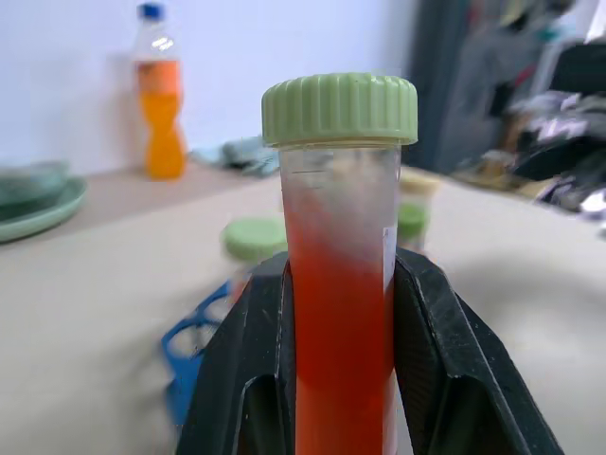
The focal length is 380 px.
What's the overall length of the green cap at (339, 106)? A rough figure will do. Tell me briefly.
At full length, the green cap at (339, 106) measures close to 3 centimeters.

Camera distance of the green cap at (339, 106)? A rough figure will do. Tell me briefly.
The estimated depth of the green cap at (339, 106) from the camera is 7 centimeters.

